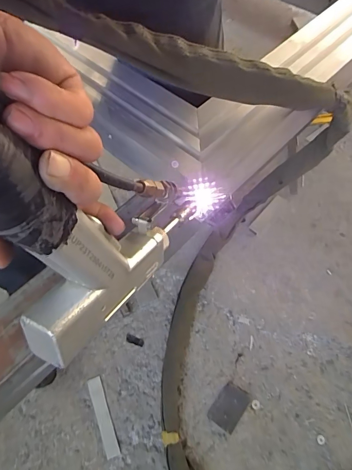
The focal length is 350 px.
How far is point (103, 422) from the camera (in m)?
0.740
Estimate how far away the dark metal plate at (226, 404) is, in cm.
74.2
